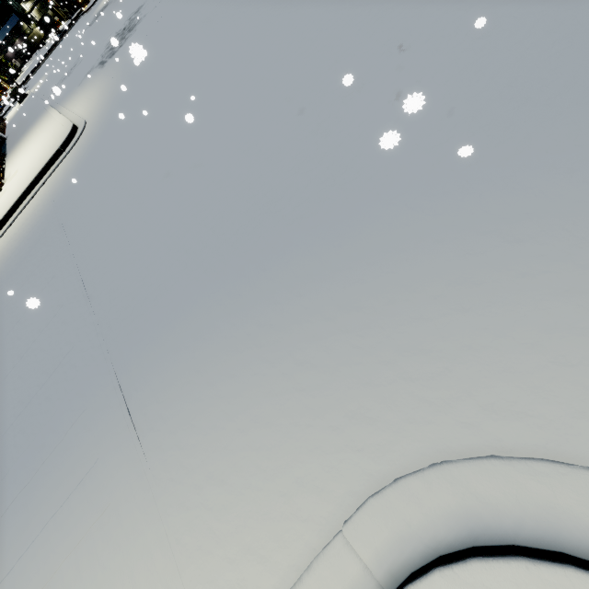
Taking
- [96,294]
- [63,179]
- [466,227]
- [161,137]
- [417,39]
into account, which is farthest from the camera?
[63,179]

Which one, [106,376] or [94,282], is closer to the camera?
[106,376]

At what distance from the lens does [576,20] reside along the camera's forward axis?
2.64 meters

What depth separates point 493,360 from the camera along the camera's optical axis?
6.36ft

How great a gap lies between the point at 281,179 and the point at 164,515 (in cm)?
387

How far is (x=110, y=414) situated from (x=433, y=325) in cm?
385

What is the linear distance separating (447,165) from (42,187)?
13976 mm

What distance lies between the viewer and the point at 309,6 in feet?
18.4

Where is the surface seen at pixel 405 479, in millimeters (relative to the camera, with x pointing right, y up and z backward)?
(707, -1177, -1878)

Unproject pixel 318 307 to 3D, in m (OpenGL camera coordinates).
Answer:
(0.23, -0.13, -2.79)

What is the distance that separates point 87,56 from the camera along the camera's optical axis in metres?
21.1

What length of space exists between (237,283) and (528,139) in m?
3.03

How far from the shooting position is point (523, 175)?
2322 mm

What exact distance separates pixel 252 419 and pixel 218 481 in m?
0.59

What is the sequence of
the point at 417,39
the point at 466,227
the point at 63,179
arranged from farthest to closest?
the point at 63,179 → the point at 417,39 → the point at 466,227

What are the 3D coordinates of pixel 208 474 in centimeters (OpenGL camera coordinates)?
(-77, -162, -265)

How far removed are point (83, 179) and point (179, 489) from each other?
948cm

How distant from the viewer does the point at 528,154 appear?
2367 mm

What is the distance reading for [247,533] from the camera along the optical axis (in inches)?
89.7

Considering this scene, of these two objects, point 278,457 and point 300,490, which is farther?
point 278,457

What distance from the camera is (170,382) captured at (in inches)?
133

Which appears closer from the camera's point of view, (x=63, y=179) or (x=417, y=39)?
(x=417, y=39)

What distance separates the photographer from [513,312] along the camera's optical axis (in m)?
1.99
